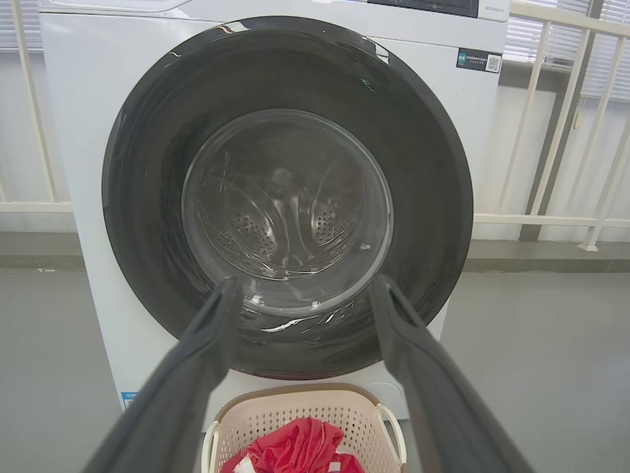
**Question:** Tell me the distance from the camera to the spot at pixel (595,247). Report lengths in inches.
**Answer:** 66.6 inches

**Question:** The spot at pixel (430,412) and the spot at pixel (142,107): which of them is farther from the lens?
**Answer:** The spot at pixel (142,107)

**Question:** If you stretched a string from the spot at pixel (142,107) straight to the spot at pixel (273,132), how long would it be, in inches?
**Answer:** 6.6 inches

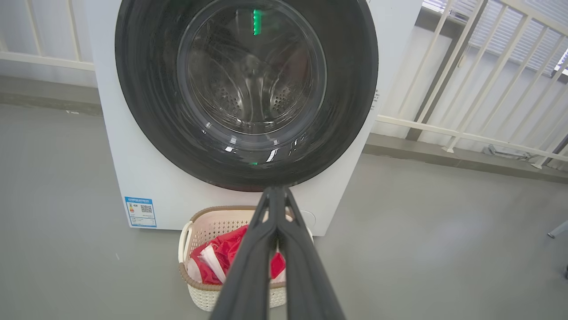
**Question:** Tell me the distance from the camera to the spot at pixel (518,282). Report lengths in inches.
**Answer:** 31.0 inches

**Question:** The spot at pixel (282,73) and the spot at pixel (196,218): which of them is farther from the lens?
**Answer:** The spot at pixel (196,218)

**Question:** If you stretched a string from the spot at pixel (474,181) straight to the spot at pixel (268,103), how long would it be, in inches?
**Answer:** 70.0 inches

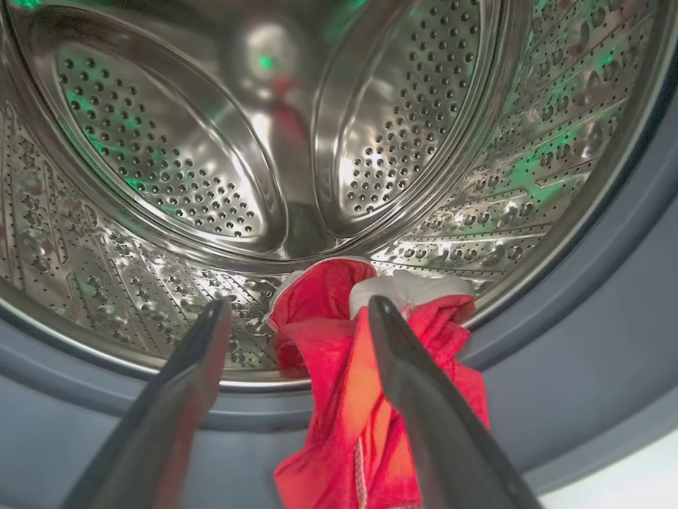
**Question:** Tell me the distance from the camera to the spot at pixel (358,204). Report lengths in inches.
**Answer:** 18.4 inches

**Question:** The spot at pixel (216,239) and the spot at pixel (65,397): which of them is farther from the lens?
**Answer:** The spot at pixel (216,239)

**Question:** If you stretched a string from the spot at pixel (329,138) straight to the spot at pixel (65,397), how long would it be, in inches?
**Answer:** 14.3 inches

